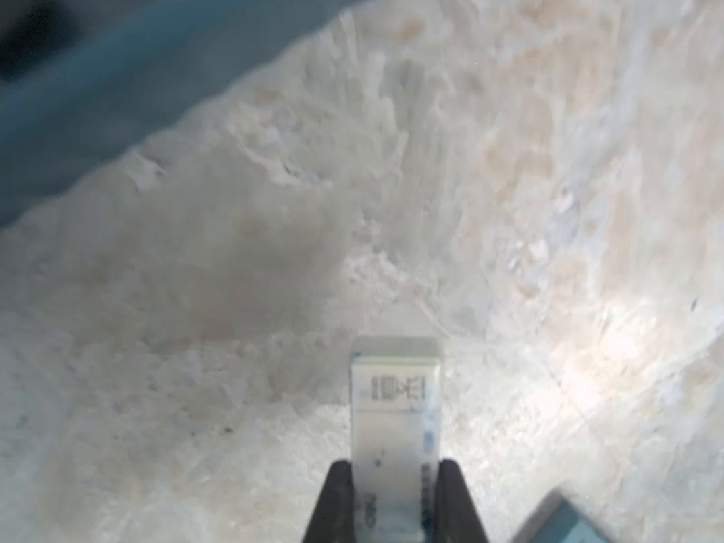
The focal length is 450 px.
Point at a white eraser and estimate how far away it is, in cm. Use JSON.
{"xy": [393, 364], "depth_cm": 8.3}
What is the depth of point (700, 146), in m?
0.14
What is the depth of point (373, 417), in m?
0.08
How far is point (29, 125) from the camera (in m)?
0.06
